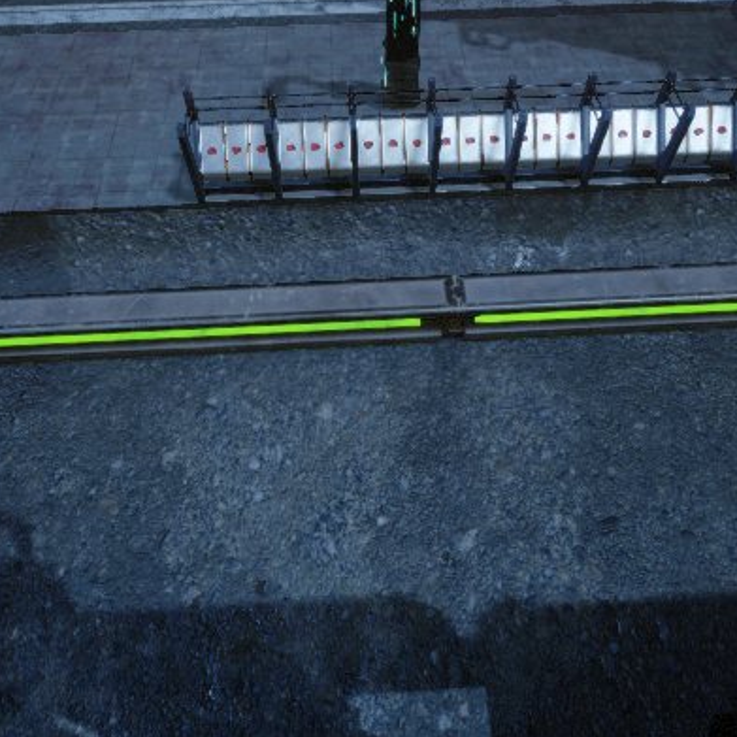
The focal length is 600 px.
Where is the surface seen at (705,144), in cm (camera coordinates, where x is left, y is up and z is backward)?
(-531, 352, -950)

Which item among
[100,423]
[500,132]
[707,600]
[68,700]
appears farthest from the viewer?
[500,132]

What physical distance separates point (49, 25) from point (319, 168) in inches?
289

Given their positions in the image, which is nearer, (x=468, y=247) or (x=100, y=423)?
(x=100, y=423)

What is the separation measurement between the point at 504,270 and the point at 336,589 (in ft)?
18.5

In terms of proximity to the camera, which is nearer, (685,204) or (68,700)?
(68,700)

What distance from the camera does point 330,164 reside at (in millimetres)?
9411

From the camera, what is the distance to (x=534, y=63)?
37.5ft

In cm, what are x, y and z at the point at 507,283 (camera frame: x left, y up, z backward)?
(-208, 126, -901)

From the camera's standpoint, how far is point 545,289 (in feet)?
29.3

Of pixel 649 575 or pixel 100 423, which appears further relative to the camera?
pixel 100 423

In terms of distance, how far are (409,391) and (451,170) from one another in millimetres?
3575

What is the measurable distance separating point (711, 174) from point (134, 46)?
10.7 m

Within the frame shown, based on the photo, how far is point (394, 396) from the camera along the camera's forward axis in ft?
29.0

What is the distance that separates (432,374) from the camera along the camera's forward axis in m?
9.03

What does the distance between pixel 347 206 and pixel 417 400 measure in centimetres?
332

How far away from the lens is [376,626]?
23.4 feet

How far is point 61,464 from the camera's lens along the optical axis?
8319mm

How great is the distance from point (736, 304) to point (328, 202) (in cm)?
656

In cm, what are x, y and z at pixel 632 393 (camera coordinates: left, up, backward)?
(-388, -36, -881)

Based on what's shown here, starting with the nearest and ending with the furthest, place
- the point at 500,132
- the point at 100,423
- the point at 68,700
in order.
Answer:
the point at 68,700 → the point at 100,423 → the point at 500,132

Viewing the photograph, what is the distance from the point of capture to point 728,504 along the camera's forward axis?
7.88m

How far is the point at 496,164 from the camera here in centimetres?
949
